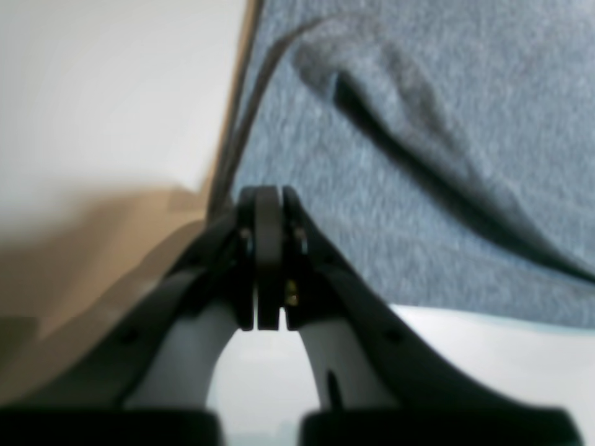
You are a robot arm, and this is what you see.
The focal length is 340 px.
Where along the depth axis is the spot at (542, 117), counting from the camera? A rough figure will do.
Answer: 22 cm or so.
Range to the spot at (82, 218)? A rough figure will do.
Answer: The spot at (82, 218) sits about 13 cm away.
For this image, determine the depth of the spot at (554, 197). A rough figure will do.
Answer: That's 21 cm.
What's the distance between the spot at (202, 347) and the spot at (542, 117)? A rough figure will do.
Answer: My estimate is 24 cm.
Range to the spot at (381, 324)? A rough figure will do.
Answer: 7 cm.
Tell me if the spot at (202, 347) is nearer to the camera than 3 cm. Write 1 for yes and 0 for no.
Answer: 0
